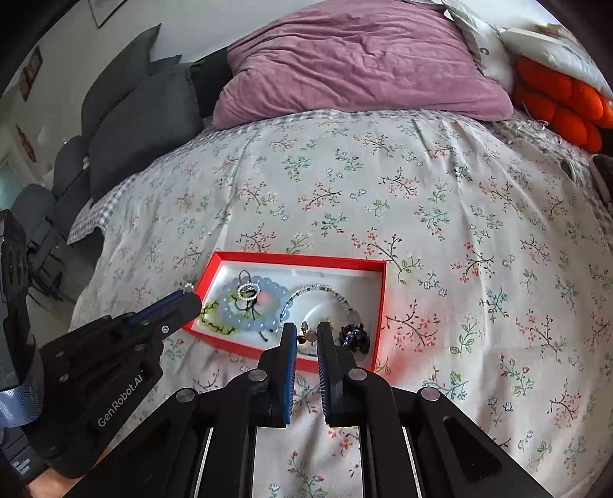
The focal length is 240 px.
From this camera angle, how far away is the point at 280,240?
0.29 metres

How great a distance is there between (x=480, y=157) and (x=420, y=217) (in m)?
0.17

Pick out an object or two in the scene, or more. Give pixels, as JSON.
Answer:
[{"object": "small sparkly ring", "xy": [189, 286]}, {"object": "gold earring", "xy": [307, 337]}]

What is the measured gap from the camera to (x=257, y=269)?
234 millimetres

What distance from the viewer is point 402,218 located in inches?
10.46

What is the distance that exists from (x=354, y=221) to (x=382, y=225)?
0.04 metres

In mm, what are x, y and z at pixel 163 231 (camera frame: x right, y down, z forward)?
(-265, -70, 374)

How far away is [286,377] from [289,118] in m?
0.52

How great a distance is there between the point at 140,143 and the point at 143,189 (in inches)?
11.00

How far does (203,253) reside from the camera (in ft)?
1.03

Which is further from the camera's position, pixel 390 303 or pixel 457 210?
pixel 457 210

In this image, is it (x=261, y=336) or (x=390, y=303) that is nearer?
(x=261, y=336)

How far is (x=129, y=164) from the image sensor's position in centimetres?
62.1

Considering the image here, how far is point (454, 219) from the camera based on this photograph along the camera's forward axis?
0.25 meters

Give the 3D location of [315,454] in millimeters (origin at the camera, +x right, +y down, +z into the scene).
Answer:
(6, 157, 156)

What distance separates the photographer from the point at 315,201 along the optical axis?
1.029ft

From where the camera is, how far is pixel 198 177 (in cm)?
40.3

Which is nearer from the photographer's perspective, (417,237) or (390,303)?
(390,303)
